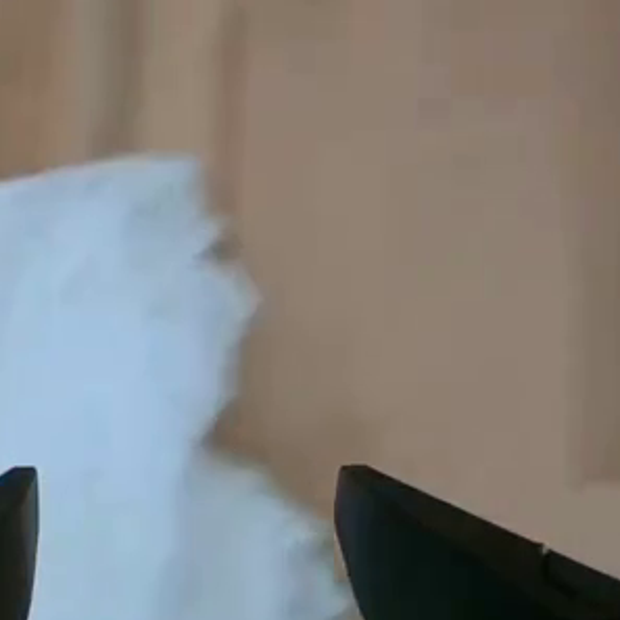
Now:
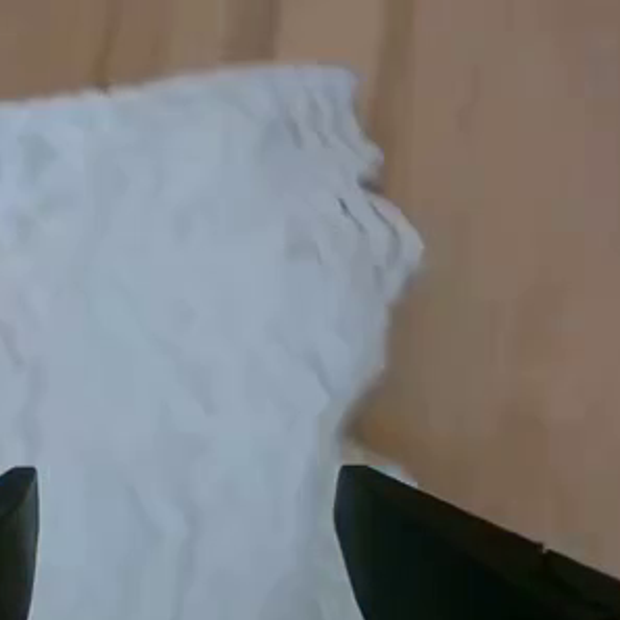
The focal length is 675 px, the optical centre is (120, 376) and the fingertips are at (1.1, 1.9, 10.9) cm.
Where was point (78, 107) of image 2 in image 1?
out of view
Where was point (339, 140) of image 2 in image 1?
[194, 215]
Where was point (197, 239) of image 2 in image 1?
[83, 300]
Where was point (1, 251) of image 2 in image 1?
out of view
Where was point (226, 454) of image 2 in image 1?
[119, 470]
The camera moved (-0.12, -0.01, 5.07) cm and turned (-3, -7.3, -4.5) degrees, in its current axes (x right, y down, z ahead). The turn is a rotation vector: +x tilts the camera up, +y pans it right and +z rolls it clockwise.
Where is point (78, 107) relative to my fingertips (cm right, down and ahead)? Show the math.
Match in image 1: out of view, so can't triangulate
Depth by eye ≈ 24.5 cm
Right of the camera = (x − centre x) × depth ÷ focal length = (78 − 120) × 24.5 ÷ 675 = -1.5 cm
Down from the camera = (y − centre y) × depth ÷ focal length = (107 − 376) × 24.5 ÷ 675 = -9.8 cm
From the fingertips = (right, down, depth) − fingertips = (-1.5, -9.8, 24.5) − (1.1, 1.9, 10.9) = (-2.6, -11.7, 13.6) cm
Between the fingers? no
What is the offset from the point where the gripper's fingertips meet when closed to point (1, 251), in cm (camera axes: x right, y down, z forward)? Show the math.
Match in image 1: out of view, so can't triangulate
Depth by eye ≈ 22.0 cm
Right of the camera = (x − centre x) × depth ÷ focal length = (1 − 120) × 22.0 ÷ 675 = -3.9 cm
Down from the camera = (y − centre y) × depth ÷ focal length = (251 − 376) × 22.0 ÷ 675 = -4.1 cm
From the fingertips = (right, down, depth) − fingertips = (-3.9, -4.1, 22.0) − (1.1, 1.9, 10.9) = (-5.0, -6.0, 11.1) cm
Between the fingers? no
